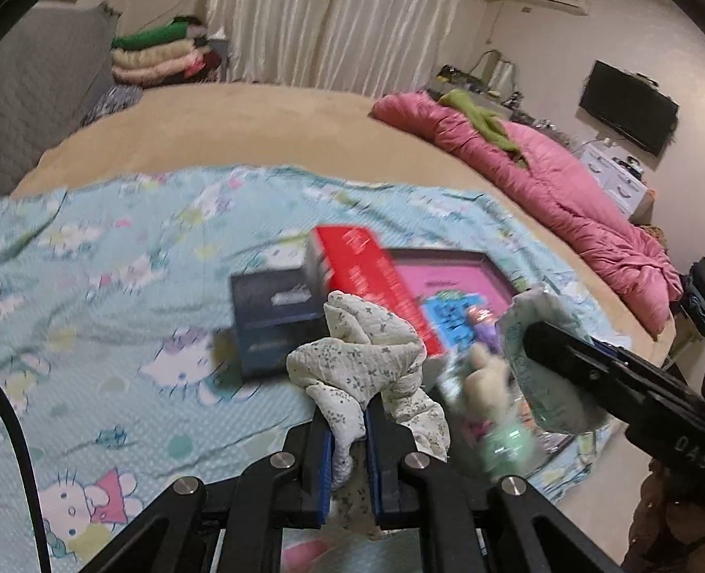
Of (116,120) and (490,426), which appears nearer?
(490,426)

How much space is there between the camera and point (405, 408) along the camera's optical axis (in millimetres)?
127

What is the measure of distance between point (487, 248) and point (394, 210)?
18.7 centimetres

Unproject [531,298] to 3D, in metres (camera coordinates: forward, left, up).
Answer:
(0.127, -0.082, -0.004)

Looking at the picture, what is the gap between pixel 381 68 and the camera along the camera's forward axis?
8.133 feet

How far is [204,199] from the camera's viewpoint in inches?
17.29

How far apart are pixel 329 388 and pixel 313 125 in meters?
0.945

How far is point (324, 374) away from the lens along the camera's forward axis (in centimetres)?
10.1

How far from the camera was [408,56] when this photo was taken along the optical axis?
244.5 centimetres

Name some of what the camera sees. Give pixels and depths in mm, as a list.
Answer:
- floral scrunchie (360,360): 105 mm
- blue cartoon sheet (99,319): 250 mm

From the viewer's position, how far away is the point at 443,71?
2.630 m

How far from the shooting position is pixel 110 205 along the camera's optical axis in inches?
15.46

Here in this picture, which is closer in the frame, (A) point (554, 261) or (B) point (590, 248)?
(A) point (554, 261)

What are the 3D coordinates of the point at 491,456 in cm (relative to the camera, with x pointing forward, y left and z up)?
(19.5, -10.6, -12.6)

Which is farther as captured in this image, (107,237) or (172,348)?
(107,237)

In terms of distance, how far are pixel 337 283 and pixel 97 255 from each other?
0.332 metres

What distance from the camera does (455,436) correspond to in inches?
9.21

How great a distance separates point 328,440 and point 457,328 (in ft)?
1.016
